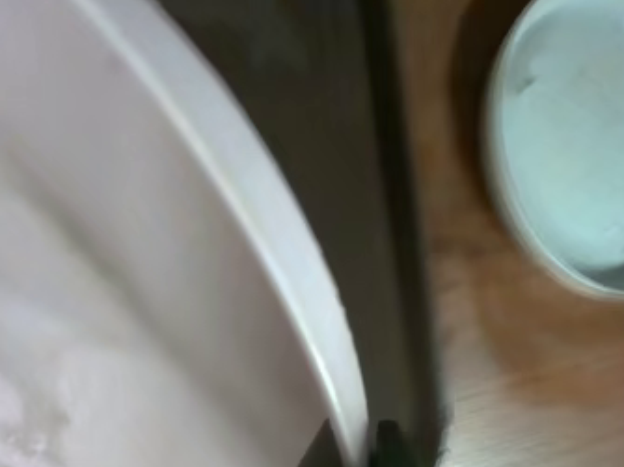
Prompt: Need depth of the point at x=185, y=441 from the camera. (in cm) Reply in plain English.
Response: The point at x=185, y=441 appears at a camera distance of 13.0 cm.

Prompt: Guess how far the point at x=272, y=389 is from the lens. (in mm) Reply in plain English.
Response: The point at x=272, y=389 sits 113 mm from the camera.

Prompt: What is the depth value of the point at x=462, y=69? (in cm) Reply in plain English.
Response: Measured from the camera, the point at x=462, y=69 is 31.5 cm away.

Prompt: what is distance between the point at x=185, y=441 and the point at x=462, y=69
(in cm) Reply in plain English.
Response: The 3D distance between the point at x=185, y=441 and the point at x=462, y=69 comes to 25.1 cm.

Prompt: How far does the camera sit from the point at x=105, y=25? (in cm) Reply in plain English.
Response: The estimated depth of the point at x=105, y=25 from the camera is 9.7 cm.

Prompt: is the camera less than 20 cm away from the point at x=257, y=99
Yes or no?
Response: No.

